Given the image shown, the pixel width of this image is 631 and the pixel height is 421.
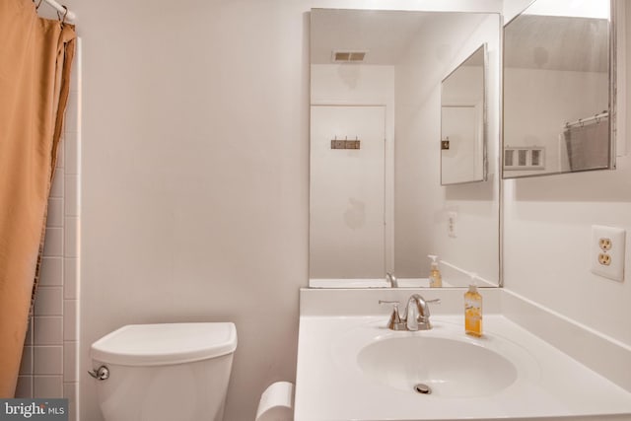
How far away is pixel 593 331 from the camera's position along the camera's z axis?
31.4 inches

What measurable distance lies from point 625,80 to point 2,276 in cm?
164

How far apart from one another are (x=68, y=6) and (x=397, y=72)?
3.77 ft

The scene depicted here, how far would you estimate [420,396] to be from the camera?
0.69 m

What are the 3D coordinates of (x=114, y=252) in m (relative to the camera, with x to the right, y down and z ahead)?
(-0.70, 0.15, 1.19)

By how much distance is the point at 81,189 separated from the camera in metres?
1.18

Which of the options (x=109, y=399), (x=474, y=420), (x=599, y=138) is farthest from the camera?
(x=109, y=399)

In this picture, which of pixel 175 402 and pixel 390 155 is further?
pixel 390 155

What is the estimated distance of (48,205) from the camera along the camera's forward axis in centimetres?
117

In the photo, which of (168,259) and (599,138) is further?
(168,259)

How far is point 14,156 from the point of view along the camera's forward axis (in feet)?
3.30

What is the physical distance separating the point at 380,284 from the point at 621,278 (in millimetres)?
648

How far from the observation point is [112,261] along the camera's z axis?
119cm

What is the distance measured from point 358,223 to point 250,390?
2.32 feet

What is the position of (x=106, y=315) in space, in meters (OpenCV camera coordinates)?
(-0.72, 0.36, 1.19)

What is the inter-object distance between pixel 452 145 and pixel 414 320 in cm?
62

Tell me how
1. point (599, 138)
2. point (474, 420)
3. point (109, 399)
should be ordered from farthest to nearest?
point (109, 399) > point (599, 138) > point (474, 420)

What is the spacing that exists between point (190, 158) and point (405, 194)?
763 mm

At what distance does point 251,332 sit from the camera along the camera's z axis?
47.9 inches

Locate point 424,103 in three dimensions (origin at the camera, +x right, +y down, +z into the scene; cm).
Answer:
(39, -38, 122)

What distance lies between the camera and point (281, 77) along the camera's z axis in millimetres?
1191

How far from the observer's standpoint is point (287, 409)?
92 cm

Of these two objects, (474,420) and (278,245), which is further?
(278,245)
